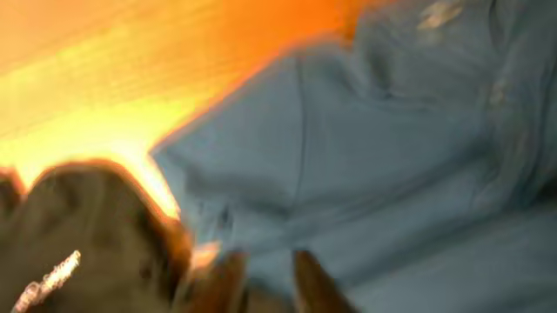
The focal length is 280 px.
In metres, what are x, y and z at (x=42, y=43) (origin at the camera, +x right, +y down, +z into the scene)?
(-0.314, -0.150, 0.376)

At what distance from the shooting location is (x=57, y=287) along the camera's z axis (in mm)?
352

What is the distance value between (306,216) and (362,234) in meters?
0.06

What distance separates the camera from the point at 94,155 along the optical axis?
1.171ft

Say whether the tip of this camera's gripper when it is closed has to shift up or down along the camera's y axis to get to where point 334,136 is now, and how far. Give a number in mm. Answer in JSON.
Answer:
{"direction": "up", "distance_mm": 55}

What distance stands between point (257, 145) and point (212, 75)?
0.10 m

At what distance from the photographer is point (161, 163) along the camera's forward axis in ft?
1.12

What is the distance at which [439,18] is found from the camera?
289 millimetres

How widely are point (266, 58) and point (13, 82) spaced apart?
357 millimetres

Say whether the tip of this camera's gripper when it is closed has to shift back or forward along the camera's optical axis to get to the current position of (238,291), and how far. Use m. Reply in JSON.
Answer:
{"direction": "back", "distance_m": 0.027}

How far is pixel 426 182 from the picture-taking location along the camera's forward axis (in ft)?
0.92

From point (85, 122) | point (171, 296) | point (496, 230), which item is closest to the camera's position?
point (496, 230)

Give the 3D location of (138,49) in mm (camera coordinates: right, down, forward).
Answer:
(-174, -135, 356)

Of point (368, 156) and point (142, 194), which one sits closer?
point (368, 156)

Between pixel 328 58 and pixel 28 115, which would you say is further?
pixel 28 115

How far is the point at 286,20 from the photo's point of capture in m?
0.32

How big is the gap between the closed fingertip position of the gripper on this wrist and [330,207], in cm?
21.0

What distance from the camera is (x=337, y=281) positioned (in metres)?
0.29

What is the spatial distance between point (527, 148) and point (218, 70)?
32.9 centimetres

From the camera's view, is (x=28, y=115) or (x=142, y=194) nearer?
(x=142, y=194)

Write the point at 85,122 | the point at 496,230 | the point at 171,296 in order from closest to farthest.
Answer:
the point at 496,230
the point at 171,296
the point at 85,122

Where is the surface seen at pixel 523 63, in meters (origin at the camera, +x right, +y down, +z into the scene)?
(0.236, -0.087, 0.266)

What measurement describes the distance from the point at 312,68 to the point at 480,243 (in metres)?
0.24

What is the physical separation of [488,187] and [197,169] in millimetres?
303

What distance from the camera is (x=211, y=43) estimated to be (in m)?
0.34

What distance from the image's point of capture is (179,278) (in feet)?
1.06

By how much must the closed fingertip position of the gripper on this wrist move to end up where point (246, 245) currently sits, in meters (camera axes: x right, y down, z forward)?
(-0.032, 0.064, 0.213)
